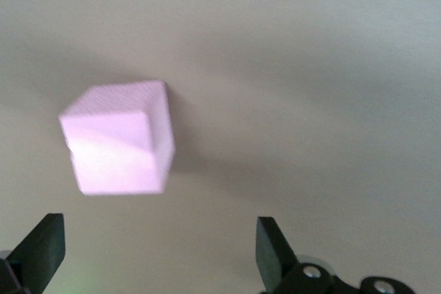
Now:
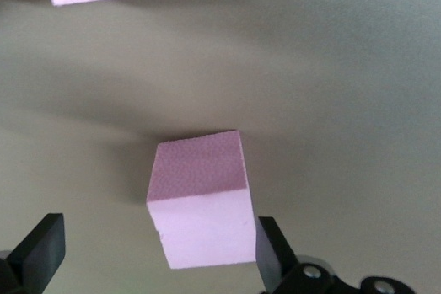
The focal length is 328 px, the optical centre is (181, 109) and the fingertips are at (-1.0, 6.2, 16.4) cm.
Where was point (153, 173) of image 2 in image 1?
[75, 101]
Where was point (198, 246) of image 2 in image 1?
[105, 171]
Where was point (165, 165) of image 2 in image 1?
[89, 97]
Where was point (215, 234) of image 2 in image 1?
[119, 158]
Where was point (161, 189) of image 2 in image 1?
[77, 112]
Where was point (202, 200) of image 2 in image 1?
[108, 122]
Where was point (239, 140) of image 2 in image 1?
[160, 87]
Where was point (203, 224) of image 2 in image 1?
[109, 147]
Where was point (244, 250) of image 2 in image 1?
[146, 179]
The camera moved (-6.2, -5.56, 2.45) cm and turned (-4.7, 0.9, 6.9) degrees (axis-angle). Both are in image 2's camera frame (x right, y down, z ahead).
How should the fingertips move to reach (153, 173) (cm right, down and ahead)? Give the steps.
Match in image 1: (75, 101)
Lens distortion: small
Corrected for the turn = (75, 101) rotated by (4.7, -0.9, -6.9) degrees = (67, 87)
Disparity in x = 67 − 153 = -86 px
Pixels from centre = 67 − 181 = -114 px
Depth = (focal length × move right − pixels from centre × move ahead) ÷ disparity = (328 × (-6.2) − (-114) × 2.45) ÷ (-86) = (-2033.6 − (-279.3)) ÷ (-86) = -1754.3 ÷ (-86) = 20.4 cm
Right of the camera = (x − centre x) × depth ÷ focal length = (153 − 181) × 20.4 ÷ 328 = -1.7 cm
Down from the camera = (y − centre y) × depth ÷ focal length = (173 − 109) × 20.4 ÷ 328 = 4.0 cm
From the fingertips = (right, down, depth) − fingertips = (-1.7, 4.0, 20.4) − (-1.0, 6.2, 16.4) = (-0.7, -2.2, 4.0) cm
Between the fingers? no
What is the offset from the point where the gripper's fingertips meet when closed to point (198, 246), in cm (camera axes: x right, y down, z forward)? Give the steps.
Match in image 1: (105, 171)
Lens distortion: small
Corrected for the turn = (105, 171) rotated by (4.7, -0.9, -6.9) degrees = (107, 153)
Disparity in y = 153 − 246 = -93 px
Pixels from centre = 153 − 109 = 44 px
Depth = (focal length × move down − pixels from centre × move ahead) ÷ disparity = (328 × (-5.56) − 44 × 2.45) ÷ (-93) = (-1823.68 − 107.8) ÷ (-93) = -1931.48 ÷ (-93) = 20.8 cm
Right of the camera = (x − centre x) × depth ÷ focal length = (198 − 181) × 20.8 ÷ 328 = 1.1 cm
Down from the camera = (y − centre y) × depth ÷ focal length = (246 − 109) × 20.8 ÷ 328 = 8.7 cm
From the fingertips = (right, down, depth) − fingertips = (1.1, 8.7, 20.8) − (-1.0, 6.2, 16.4) = (2.1, 2.5, 4.4) cm
Between the fingers? no
